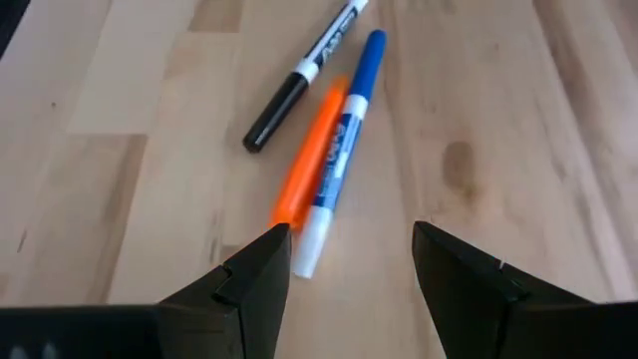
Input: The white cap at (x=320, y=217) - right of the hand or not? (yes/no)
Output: no
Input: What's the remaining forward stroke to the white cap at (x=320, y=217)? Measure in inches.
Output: 1.1 in
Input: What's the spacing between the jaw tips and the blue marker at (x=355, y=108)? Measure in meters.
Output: 0.072 m
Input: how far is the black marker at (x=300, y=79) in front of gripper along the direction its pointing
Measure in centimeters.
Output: 7.6 cm
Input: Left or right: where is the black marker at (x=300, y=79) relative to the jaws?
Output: left
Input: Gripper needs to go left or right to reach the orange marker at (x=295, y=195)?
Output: left
